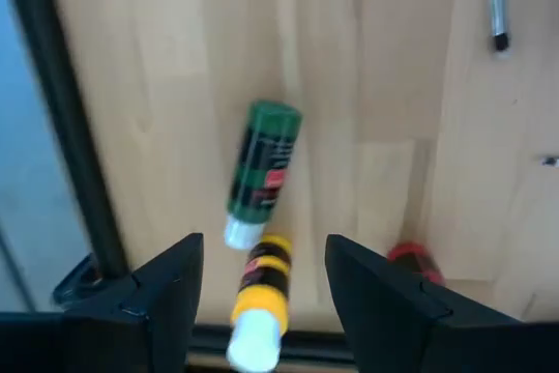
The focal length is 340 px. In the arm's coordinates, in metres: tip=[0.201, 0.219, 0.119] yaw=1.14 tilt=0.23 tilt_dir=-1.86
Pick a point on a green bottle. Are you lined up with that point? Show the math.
Green bottle: at (274, 118)
Going straight down, the gripper lands at: (290, 157)
Gap right in the picture ≈ -0.010 m
Gap up in the picture ≈ 0.024 m
Picture right, in the arm's axes = (cos(yaw), sin(yaw)) = (cos(1.14), sin(1.14)) = (0.418, 0.909)
Picture up, in the arm's axes = (-sin(yaw), cos(yaw)) = (-0.909, 0.418)
Move = gap right × picture right + gap up × picture up = -0.010 × (0.418, 0.909) + 0.024 × (-0.909, 0.418) = (-0.026, 0.001) m
Target = tip + move = (0.201, 0.219) + (-0.026, 0.001) = (0.175, 0.220) m
Distance to move = √((-0.026)² + 0.001²) = 0.026 m
Lined up (within 0.02 m)? 0.026 ≥ 0.02, so no
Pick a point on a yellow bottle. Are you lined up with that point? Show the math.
Yellow bottle: at (261, 307)
Going straight down, the gripper lands at: (290, 157)
Gap right in the picture ≈ -0.008 m
Gap up in the picture ≈ -0.075 m
Picture right, in the arm's axes = (cos(yaw), sin(yaw)) = (cos(1.14), sin(1.14)) = (0.418, 0.909)
Picture up, in the arm's axes = (-sin(yaw), cos(yaw)) = (-0.909, 0.418)
Move = gap right × picture right + gap up × picture up = -0.008 × (0.418, 0.909) + (-0.075) × (-0.909, 0.418) = (0.065, -0.039) m
Target = tip + move = (0.201, 0.219) + (0.065, -0.039) = (0.266, 0.180) m
Distance to move = √(0.065² + (-0.039)²) = 0.076 m
Lined up (within 0.02 m)? 0.076 ≥ 0.02, so no
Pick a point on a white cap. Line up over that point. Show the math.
White cap: at (254, 348)
Going straight down, the gripper lands at: (290, 157)
Gap right in the picture ≈ -0.009 m
Gap up in the picture ≈ -0.087 m
Picture right, in the arm's axes = (cos(yaw), sin(yaw)) = (cos(1.14), sin(1.14)) = (0.418, 0.909)
Picture up, in the arm's axes = (-sin(yaw), cos(yaw)) = (-0.909, 0.418)
Move = gap right × picture right + gap up × picture up = -0.009 × (0.418, 0.909) + (-0.087) × (-0.909, 0.418) = (0.075, -0.045) m
Target = tip + move = (0.201, 0.219) + (0.075, -0.045) = (0.276, 0.174) m
Distance to move = √(0.075² + (-0.045)²) = 0.087 m
Lined up before moving (within 0.02 m)? 0.087 ≥ 0.02, so no
